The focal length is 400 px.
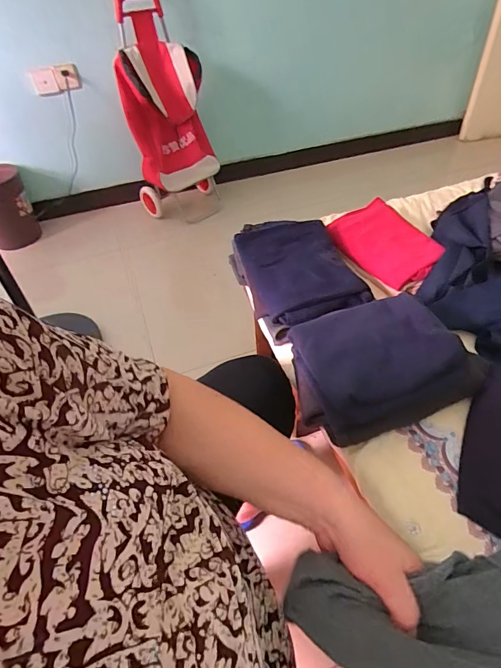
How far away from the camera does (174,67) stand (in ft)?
4.895

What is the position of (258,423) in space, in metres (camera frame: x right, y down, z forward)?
(0.009, 0.094, 0.430)

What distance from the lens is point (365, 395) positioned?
0.558m

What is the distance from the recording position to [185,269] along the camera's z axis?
215.6 cm

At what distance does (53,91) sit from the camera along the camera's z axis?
5.257 feet

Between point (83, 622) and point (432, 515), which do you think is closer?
point (83, 622)

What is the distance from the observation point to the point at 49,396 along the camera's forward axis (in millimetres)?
255

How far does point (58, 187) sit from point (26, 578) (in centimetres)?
200.2

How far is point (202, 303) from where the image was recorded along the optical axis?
89.09 inches

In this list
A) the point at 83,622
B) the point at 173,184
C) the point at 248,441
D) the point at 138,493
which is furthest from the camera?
the point at 173,184

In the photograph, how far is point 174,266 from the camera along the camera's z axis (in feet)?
7.026

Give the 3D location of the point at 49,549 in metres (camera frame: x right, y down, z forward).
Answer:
(-0.107, 0.115, 0.225)

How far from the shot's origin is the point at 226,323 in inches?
90.73

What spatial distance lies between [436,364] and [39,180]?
6.267ft

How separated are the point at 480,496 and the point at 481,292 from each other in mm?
396

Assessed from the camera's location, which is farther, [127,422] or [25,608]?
[127,422]

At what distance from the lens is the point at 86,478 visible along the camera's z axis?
26.5 cm

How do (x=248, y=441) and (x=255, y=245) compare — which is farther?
(x=255, y=245)

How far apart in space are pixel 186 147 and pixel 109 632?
187.9 centimetres

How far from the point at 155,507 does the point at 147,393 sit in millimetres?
106

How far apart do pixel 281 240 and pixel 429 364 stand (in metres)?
0.421

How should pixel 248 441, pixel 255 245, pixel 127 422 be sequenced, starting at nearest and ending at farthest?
pixel 127 422
pixel 248 441
pixel 255 245

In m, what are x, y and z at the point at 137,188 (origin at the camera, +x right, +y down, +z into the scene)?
(-0.532, -0.694, 1.884)
